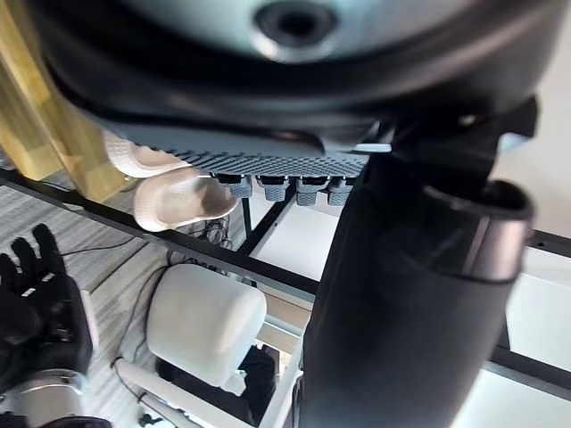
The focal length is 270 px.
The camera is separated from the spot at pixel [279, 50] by 39mm.
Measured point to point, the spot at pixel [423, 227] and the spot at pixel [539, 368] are 384mm apart.
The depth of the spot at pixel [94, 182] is 459mm.
